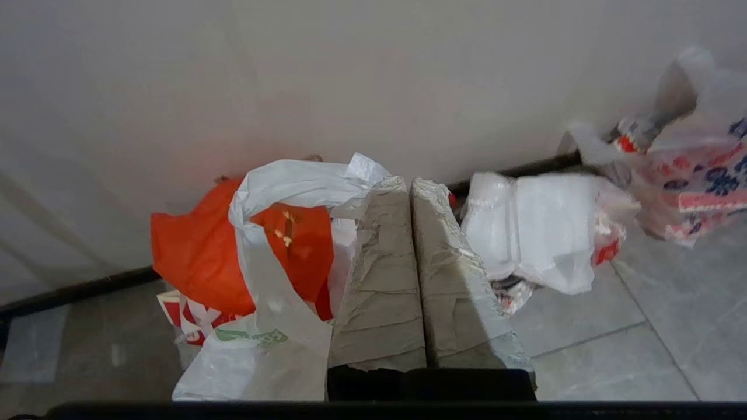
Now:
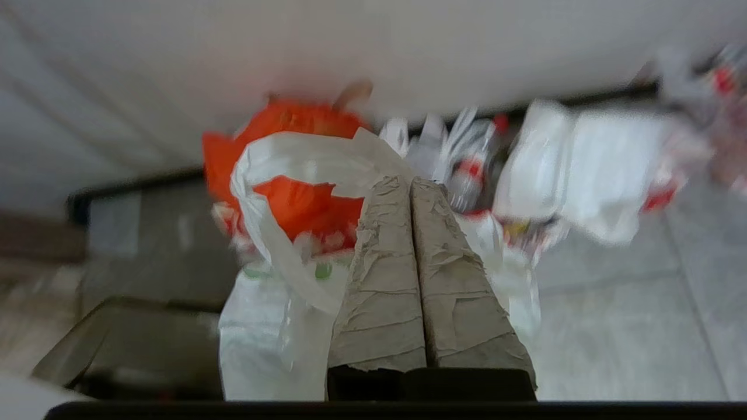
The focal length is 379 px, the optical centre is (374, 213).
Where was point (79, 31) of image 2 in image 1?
[28, 112]
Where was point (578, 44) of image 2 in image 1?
[502, 120]
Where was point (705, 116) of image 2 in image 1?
[622, 179]
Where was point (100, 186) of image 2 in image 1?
[27, 297]
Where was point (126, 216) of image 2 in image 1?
[54, 330]
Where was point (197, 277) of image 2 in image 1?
[133, 393]
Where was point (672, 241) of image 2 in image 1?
[630, 293]
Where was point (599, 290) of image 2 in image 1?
[576, 352]
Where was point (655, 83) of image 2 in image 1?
[576, 154]
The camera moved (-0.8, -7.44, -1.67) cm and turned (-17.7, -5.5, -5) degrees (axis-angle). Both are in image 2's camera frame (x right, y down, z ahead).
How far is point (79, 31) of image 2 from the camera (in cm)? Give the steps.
Match in image 1: (28, 112)
Lens distortion: small
Without the rotation = (28, 112) rotated by (17.7, 5.5, 5) degrees = (60, -46)
Disparity in y = -46 - 31 = -77 px
Pixels from centre = -46 - 213 = -259 px
Depth = (focal length * move down - pixels from centre * move ahead) / disparity = (379 * (-7.44) - (-259) * (-1.67)) / (-77) = (-2819.76 - 432.53) / (-77) = -3252.29 / (-77) = 42.2 cm
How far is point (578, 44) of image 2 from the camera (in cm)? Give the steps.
Match in image 1: (502, 120)
Lens distortion: small
Without the rotation = (502, 120) rotated by (17.7, 5.5, 5) degrees = (580, -10)
Disparity in y = -10 - 44 = -54 px
Pixels from centre = -10 - 213 = -223 px
Depth = (focal length * move down - pixels from centre * move ahead) / disparity = (379 * (-7.44) - (-223) * (-1.67)) / (-54) = (-2819.76 - 372.41) / (-54) = -3192.17 / (-54) = 59.1 cm
